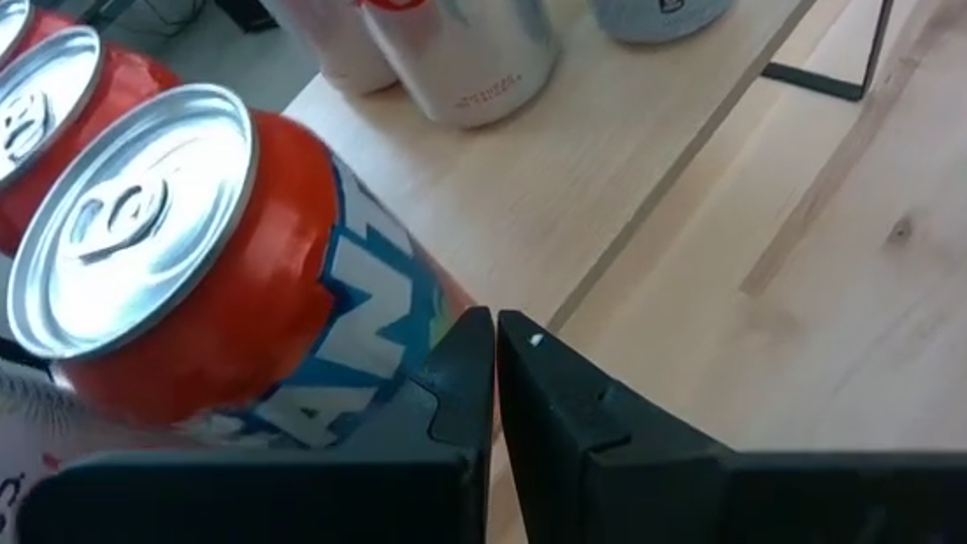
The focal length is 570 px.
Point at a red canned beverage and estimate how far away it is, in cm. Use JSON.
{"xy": [236, 300], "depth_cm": 8.6}
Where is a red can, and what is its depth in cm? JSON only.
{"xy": [72, 85], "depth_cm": 13.5}
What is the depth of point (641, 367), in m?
0.305
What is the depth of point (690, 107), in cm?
20.3
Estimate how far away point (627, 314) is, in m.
0.322
